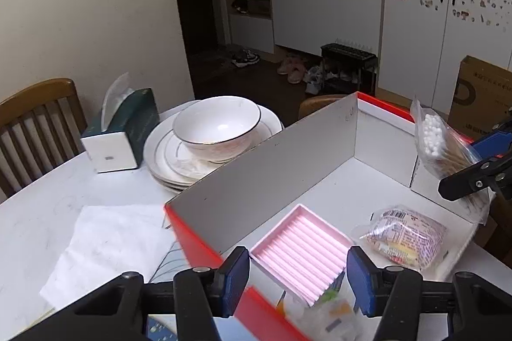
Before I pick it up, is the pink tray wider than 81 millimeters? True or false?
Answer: False.
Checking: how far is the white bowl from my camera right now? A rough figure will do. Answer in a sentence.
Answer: Relative to the camera, the white bowl sits at a depth of 440 millimeters.
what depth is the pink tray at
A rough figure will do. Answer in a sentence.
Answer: In this image, the depth of the pink tray is roughly 163 millimeters.
